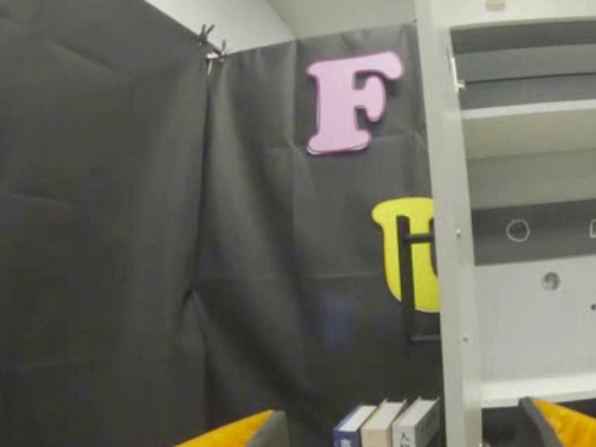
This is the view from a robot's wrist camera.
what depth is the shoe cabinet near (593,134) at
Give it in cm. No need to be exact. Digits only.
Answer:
64
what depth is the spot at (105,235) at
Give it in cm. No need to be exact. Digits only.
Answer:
100
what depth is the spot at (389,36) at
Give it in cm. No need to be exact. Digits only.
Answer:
120
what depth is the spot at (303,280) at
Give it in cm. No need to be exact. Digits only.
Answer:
117
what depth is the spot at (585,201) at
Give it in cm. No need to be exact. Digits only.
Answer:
75
